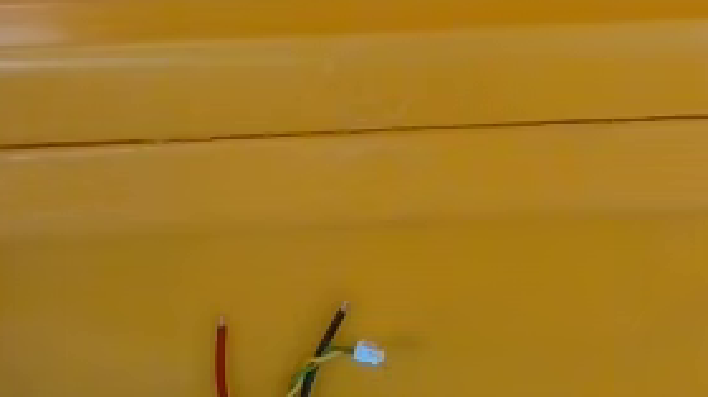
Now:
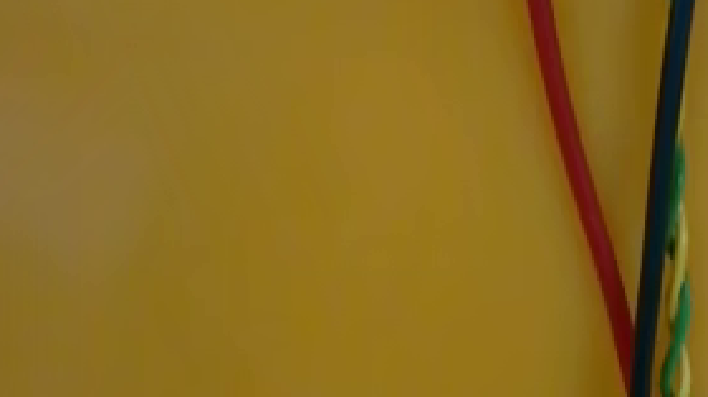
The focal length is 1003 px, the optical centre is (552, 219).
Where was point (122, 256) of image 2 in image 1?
out of view
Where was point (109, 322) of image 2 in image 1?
out of view
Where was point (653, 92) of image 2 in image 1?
out of view
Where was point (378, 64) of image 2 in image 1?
out of view
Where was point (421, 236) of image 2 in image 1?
out of view
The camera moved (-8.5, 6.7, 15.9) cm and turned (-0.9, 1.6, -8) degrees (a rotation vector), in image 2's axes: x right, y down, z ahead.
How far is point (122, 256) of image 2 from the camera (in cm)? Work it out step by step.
Match in image 1: out of view, so can't triangulate
Depth by eye ~ 8.6 cm
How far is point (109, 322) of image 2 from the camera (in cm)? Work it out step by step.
Match in image 1: out of view, so can't triangulate
Depth by eye ~ 8.8 cm
